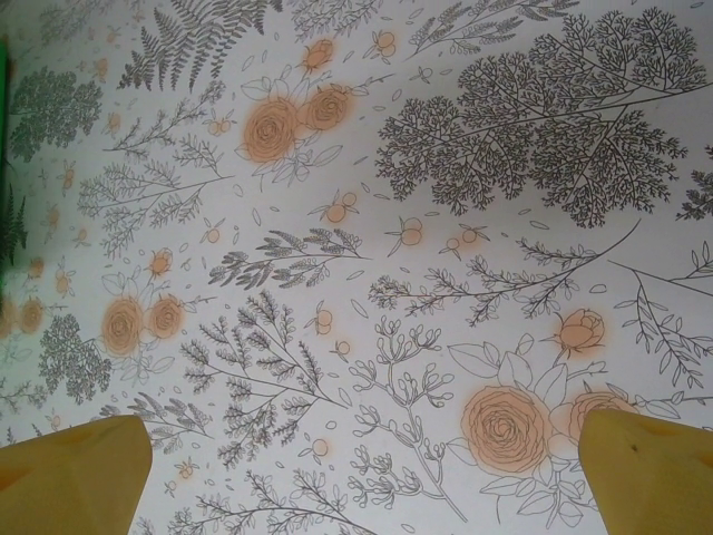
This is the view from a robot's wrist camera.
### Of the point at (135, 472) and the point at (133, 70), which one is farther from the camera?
the point at (133, 70)

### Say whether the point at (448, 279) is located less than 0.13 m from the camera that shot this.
no

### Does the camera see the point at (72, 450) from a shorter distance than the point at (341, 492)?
yes

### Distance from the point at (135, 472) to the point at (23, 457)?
approx. 0.022 m

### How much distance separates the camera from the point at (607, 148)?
approx. 0.200 m

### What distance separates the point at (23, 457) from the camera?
approx. 0.072 m

